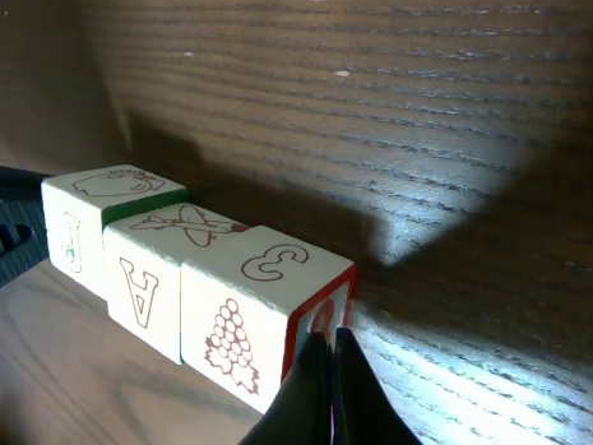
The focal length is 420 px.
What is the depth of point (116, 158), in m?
0.15
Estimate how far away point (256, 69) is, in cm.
10.5
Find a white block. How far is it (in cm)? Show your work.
Location: (175, 233)
Endpoints: (126, 327), (188, 204)
Size in the image = sqrt((188 - 126)^2 + (327 - 204)^2) = 138 px
Actual size: about 3.7 cm
Distance from the camera = focal length * actual size / size in the image = 420 * 3.7 / 138 = 11.3 cm
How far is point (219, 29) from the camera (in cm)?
10.8
